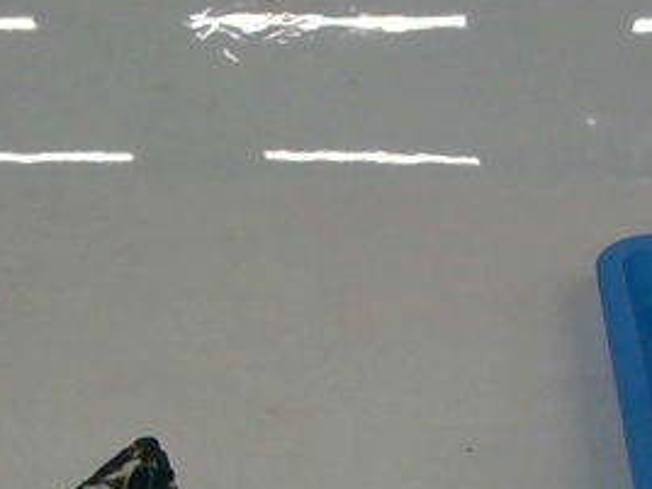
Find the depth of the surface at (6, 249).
Around 618 mm.
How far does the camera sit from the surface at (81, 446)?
Around 449 mm.
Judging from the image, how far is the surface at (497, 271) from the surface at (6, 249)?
Around 291 mm.
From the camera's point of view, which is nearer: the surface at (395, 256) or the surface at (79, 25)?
The surface at (395, 256).
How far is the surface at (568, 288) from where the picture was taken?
Around 520 mm.
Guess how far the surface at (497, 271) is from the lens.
Around 543 mm.
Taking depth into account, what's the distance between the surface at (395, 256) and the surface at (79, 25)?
Around 286 mm.
